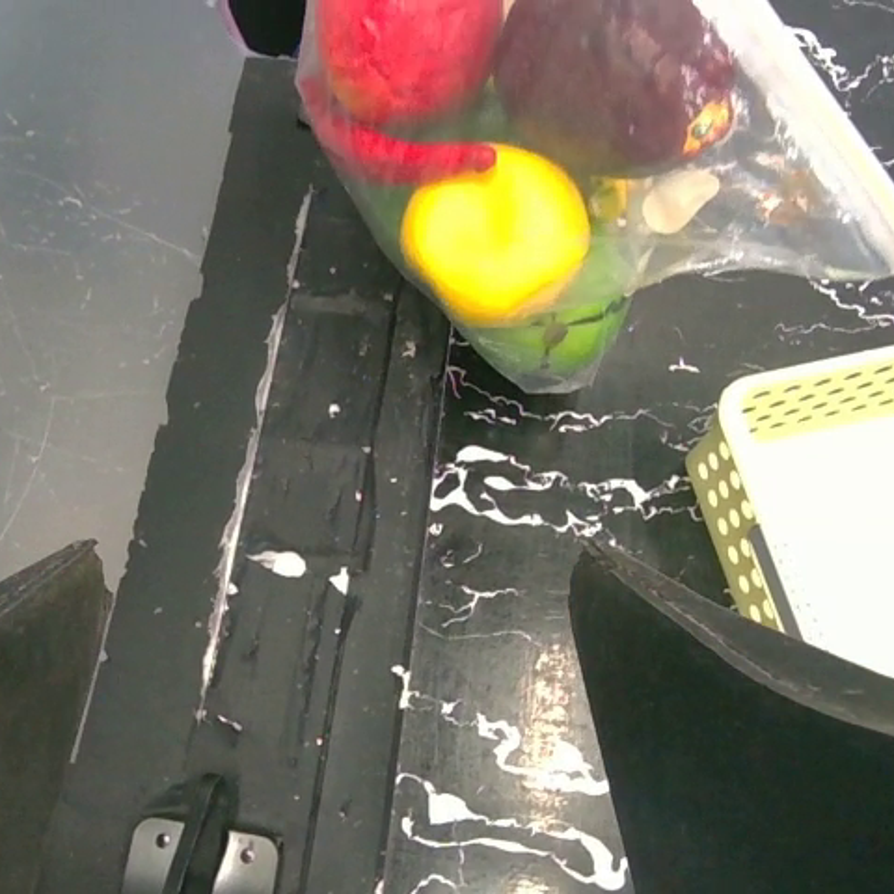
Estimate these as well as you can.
how far till the fingertips are even with the bag at (589, 148)
Measure in inches. No need to be exact. Spell it out.

seven inches

Do I correct left or right to get aligned with the bag at (589, 148)?

right

